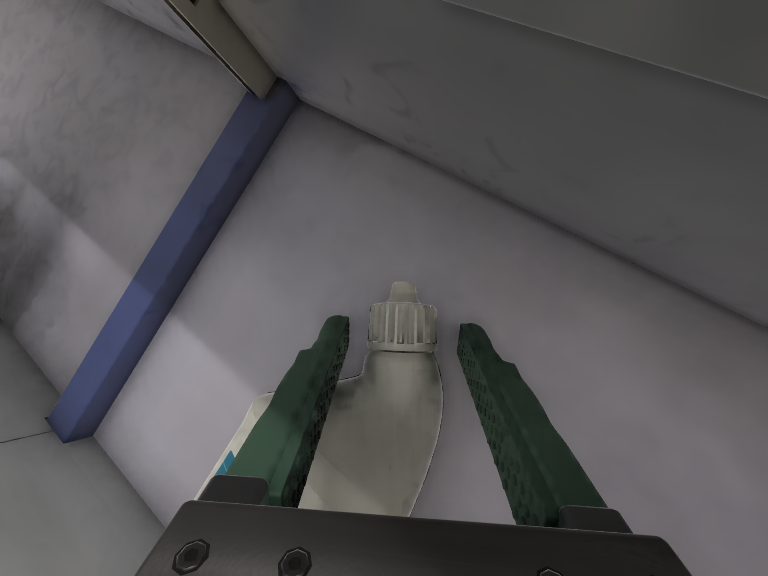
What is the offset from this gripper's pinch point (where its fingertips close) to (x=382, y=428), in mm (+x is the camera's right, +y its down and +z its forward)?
(-11, 35, -29)

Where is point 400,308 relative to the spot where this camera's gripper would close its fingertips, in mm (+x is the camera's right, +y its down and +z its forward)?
(-3, -15, -21)

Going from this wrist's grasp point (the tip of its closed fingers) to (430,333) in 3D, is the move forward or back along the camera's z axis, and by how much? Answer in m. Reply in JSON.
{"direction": "back", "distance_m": 0.019}

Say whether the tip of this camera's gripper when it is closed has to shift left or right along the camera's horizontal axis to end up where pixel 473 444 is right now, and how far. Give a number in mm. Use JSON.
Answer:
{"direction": "right", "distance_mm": 43}

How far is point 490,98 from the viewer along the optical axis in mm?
130

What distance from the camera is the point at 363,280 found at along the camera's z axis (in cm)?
22.8

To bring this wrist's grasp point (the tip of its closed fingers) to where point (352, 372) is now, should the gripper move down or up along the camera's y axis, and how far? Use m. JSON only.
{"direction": "down", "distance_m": 0.034}

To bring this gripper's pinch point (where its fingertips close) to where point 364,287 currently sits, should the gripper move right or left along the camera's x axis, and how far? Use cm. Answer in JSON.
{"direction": "left", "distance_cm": 2.3}

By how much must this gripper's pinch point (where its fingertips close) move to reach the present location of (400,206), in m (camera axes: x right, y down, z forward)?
(0.002, -0.081, 0.062)

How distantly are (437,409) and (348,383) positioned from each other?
0.04m

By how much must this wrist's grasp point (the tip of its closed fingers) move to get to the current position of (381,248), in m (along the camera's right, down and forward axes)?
(-0.012, -0.051, 0.061)

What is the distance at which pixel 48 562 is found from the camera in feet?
0.63

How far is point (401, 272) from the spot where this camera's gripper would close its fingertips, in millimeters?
65

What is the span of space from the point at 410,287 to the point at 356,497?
0.302 feet

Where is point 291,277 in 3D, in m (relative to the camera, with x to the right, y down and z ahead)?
(-0.069, -0.008, 0.245)

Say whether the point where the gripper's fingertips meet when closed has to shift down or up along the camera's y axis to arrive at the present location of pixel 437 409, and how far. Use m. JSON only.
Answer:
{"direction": "down", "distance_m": 0.029}

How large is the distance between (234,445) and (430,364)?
100mm

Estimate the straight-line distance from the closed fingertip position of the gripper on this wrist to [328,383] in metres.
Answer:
0.06

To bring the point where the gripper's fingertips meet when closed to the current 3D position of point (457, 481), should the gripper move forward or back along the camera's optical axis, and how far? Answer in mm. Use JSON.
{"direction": "forward", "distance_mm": 28}

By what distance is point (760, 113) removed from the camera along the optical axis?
79 millimetres
